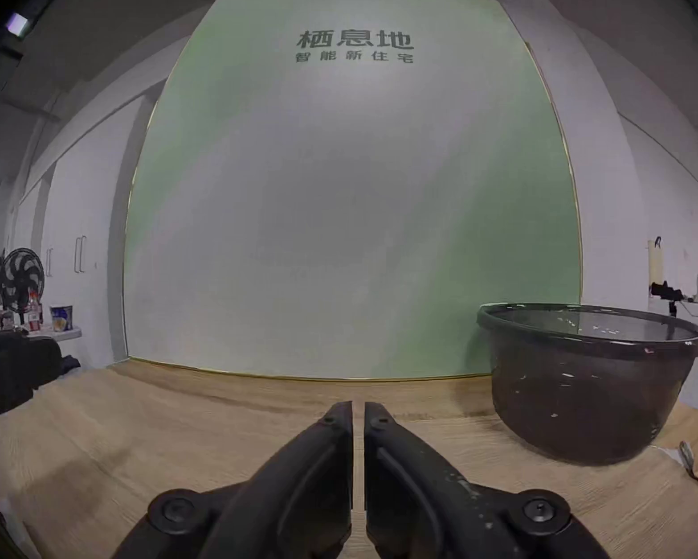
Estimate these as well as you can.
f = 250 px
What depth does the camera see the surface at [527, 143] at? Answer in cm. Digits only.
45.9
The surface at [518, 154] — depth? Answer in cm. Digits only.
45.9
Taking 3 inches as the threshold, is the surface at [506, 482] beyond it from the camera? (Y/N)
Y
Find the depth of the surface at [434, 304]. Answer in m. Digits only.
0.460
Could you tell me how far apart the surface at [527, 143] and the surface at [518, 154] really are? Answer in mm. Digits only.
57
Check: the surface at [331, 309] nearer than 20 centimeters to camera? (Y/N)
N
